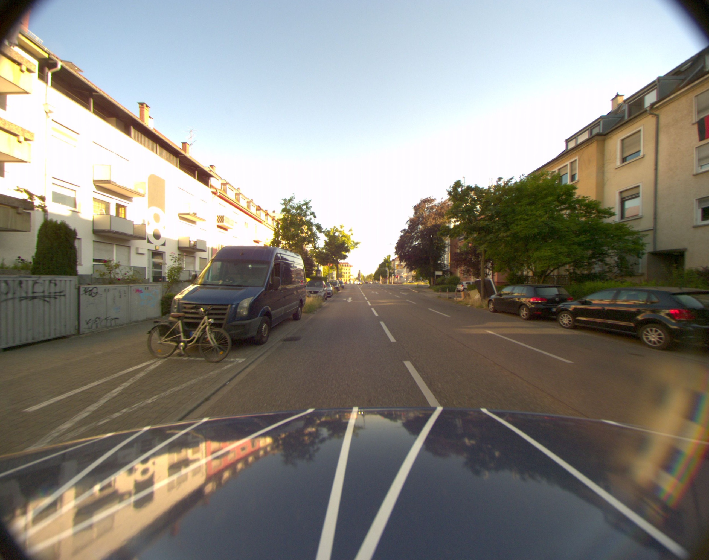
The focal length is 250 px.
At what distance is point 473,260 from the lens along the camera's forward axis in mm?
22309

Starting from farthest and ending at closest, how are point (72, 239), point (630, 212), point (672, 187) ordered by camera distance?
point (630, 212) → point (672, 187) → point (72, 239)

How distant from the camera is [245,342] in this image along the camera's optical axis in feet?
17.6

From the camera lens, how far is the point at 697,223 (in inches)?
519

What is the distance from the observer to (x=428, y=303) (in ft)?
58.2

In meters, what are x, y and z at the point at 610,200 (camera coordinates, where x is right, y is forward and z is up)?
(17.98, 17.55, 5.78)

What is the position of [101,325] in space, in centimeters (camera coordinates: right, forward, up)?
(-718, 702, -121)

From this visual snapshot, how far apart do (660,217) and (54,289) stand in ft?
88.5

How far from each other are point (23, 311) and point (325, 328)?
23.3 feet

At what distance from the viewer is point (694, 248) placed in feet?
43.3

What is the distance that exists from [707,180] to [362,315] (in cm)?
1898

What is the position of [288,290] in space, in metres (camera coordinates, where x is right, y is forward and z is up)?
(-2.16, 8.00, -0.25)

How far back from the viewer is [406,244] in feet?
161

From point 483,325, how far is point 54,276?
49.1ft

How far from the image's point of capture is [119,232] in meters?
14.3

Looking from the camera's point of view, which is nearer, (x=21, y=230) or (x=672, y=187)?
(x=21, y=230)

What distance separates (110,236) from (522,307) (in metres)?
21.7

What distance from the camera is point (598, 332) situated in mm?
7181

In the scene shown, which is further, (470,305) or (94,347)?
(470,305)

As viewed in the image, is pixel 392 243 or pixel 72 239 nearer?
pixel 72 239

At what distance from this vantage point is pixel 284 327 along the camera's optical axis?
350 inches

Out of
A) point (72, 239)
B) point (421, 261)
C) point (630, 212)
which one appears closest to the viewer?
point (72, 239)

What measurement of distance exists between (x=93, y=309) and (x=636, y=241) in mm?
23574
